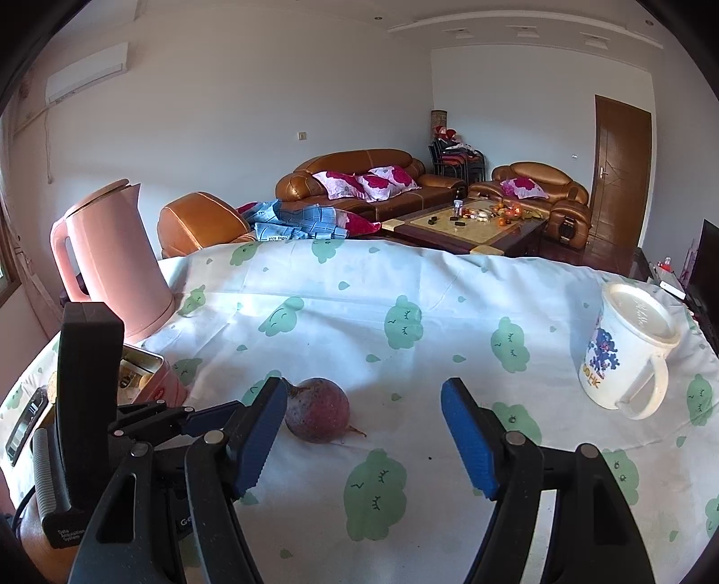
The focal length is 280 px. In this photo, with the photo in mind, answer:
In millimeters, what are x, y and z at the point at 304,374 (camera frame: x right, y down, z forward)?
(-56, 63, 257)

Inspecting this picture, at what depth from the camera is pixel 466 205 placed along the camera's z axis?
1.945 m

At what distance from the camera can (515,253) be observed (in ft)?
4.693

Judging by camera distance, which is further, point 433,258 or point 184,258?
point 184,258

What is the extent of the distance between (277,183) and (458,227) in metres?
1.878

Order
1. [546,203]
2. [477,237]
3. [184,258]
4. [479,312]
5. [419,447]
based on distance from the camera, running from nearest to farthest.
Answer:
1. [419,447]
2. [479,312]
3. [184,258]
4. [477,237]
5. [546,203]

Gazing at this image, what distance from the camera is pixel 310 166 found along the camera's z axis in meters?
2.448

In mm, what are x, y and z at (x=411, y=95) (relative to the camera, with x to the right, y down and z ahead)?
(720, -3193, 3149)

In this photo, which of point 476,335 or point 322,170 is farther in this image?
point 322,170

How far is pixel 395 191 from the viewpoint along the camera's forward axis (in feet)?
8.509

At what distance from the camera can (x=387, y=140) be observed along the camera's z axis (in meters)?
3.203

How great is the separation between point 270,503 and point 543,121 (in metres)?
4.428

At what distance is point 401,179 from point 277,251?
2.786m

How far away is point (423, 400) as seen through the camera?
0.223 metres

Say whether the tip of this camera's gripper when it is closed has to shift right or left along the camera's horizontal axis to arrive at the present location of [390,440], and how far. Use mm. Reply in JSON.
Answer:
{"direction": "right", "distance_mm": 20}

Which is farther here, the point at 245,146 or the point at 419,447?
the point at 245,146

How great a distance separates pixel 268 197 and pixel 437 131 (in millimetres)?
2802

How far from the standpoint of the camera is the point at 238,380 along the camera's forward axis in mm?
251

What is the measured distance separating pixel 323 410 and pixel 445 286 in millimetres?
200

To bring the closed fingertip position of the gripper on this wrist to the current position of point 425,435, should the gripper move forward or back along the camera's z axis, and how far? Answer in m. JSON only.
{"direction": "forward", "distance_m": 0.065}

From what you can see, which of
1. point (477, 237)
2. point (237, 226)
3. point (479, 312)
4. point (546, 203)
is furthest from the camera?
point (546, 203)

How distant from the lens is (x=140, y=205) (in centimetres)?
163.0

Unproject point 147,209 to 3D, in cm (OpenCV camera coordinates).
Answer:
(-182.6, -84.7, 169.4)

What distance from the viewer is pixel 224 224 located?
3.747ft

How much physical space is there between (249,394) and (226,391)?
2.7cm

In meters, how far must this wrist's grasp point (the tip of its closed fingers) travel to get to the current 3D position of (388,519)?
0.103

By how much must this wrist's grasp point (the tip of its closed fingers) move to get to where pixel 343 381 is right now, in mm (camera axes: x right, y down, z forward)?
(-18, 30, 117)
